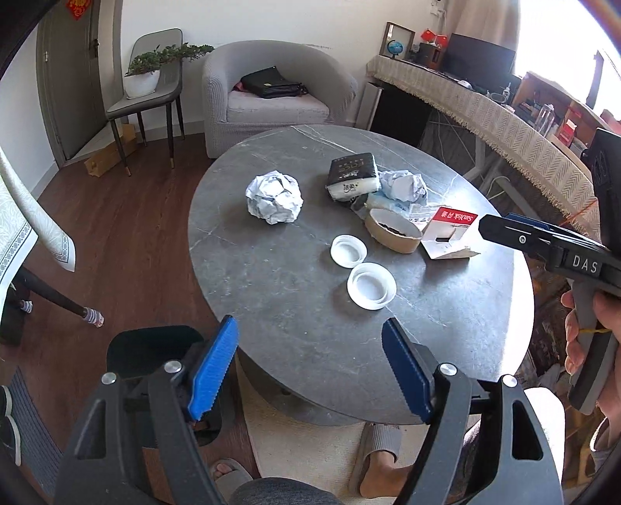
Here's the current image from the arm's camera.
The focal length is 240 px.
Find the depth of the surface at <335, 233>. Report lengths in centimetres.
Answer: 22.9 centimetres
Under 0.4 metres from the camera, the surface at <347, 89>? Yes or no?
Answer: No
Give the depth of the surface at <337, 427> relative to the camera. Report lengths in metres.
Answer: 0.521 metres
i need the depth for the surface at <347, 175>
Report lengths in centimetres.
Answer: 23.4 centimetres
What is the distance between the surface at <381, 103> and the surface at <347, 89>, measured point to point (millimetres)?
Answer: 550 millimetres
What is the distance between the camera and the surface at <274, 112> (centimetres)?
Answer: 90.5 centimetres
